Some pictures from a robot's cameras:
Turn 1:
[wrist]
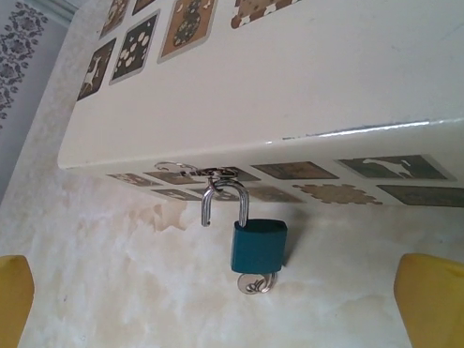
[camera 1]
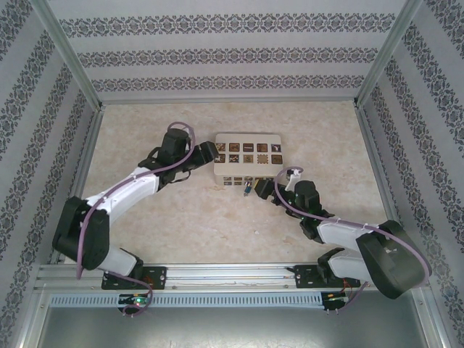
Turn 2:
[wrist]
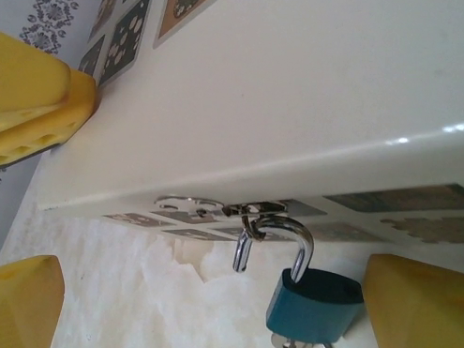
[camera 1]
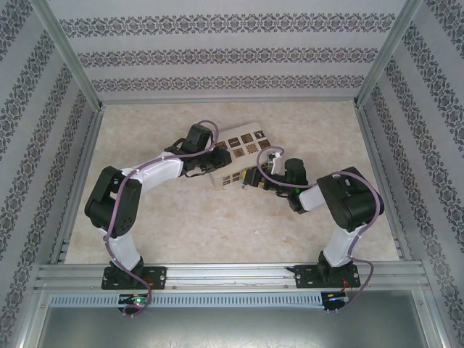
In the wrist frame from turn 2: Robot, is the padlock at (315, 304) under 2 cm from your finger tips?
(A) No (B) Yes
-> (A) No
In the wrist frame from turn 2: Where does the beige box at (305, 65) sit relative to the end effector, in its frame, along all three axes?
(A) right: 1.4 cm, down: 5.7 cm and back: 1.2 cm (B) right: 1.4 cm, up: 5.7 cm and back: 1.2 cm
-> (B) right: 1.4 cm, up: 5.7 cm and back: 1.2 cm
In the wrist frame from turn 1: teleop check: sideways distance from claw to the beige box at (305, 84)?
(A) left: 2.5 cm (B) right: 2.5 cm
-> (B) right: 2.5 cm
